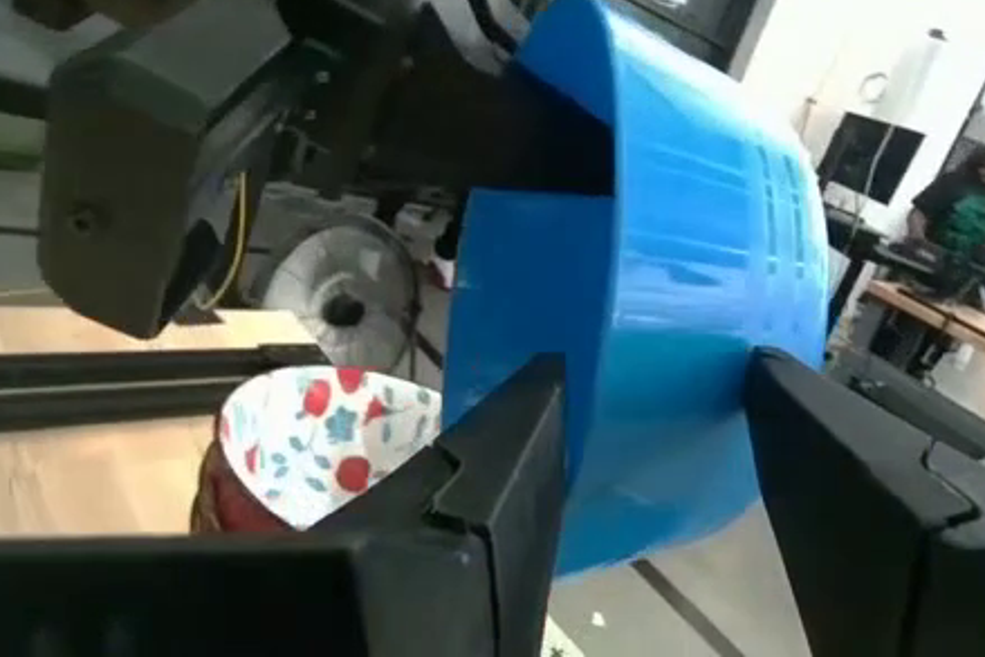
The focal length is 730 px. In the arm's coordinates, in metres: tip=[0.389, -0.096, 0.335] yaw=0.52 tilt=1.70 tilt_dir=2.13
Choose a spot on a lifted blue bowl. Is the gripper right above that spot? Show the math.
Lifted blue bowl: pixel (651, 301)
Going straight down, the gripper lands at: (668, 381)
Error right in the picture ≈ -0.007 m
Error up in the picture ≈ -0.003 m
Picture right, in the arm's axes = (cos(yaw), sin(yaw)) = (cos(0.52), sin(0.52)) = (0.868, 0.497)
Picture up, in the arm's axes = (-sin(yaw), cos(yaw)) = (-0.497, 0.868)
Move = error right * picture right + error up * picture up = -0.007 * (0.868, 0.497) + (-0.003) * (-0.497, 0.868) = (-0.005, -0.006) m
Goal = tip + move = (0.389, -0.096) + (-0.005, -0.006) = (0.384, -0.102) m
Distance to move = sqrt((-0.005)^2 + (-0.006)^2) = 0.008 m
Lined up (within 0.02 m)? 0.008 < 0.02, so yes
